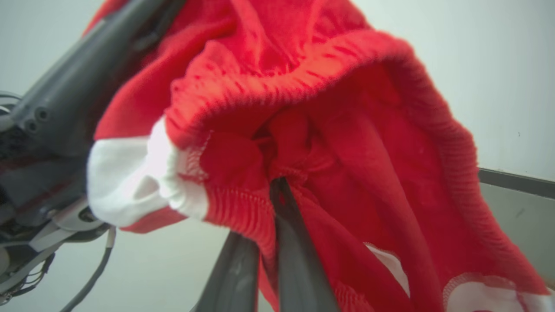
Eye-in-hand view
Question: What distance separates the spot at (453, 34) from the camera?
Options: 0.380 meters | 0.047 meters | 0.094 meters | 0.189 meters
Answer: 0.380 meters

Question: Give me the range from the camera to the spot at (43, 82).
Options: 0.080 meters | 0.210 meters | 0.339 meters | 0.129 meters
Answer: 0.080 meters

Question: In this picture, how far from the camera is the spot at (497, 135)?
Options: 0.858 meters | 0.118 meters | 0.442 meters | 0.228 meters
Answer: 0.442 meters

